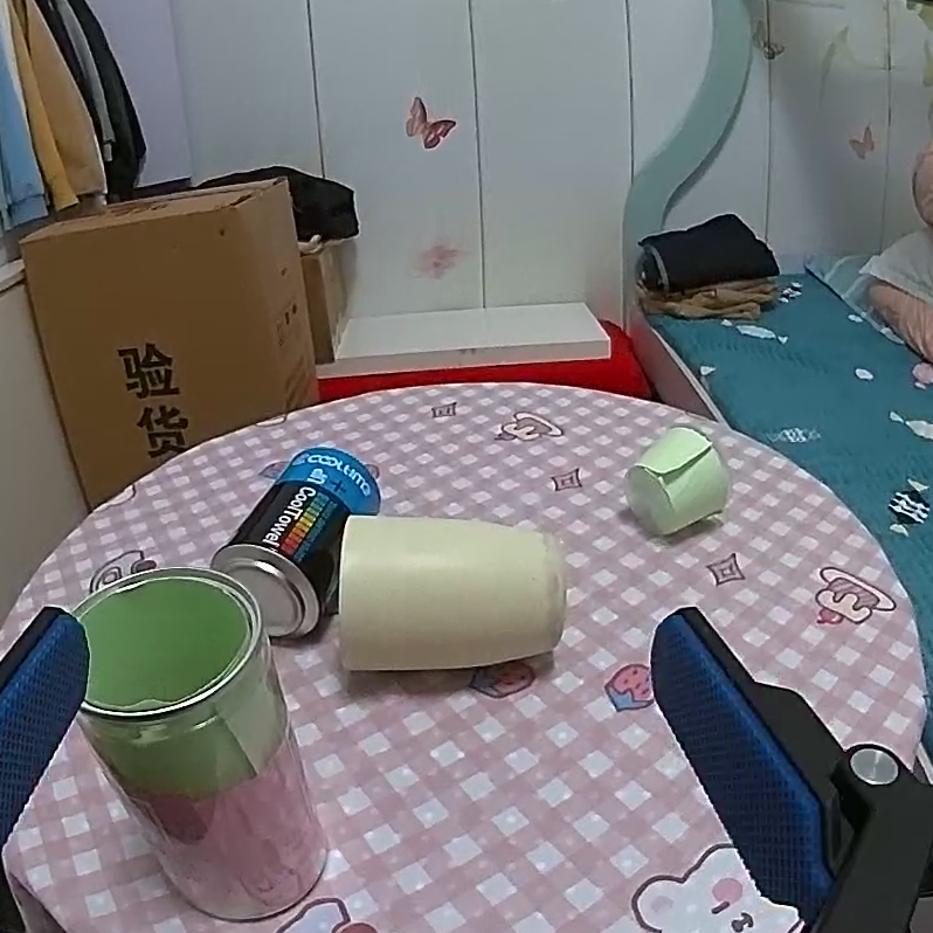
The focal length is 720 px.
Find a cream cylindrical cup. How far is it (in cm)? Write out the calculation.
Position in the image: (429, 595)
Edge pixels: (339, 593), (565, 593)
Size in pixels = 565 - 339 = 226 px
Physical size ≈ 10.5 cm
Distance from the camera = focal length * physical size / size in pixels = 720 * 10.5 / 226 = 33.5 cm
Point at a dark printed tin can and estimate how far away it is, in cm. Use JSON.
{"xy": [287, 547], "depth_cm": 36.7}
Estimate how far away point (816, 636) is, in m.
0.322
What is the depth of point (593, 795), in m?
0.269
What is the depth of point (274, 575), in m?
0.361
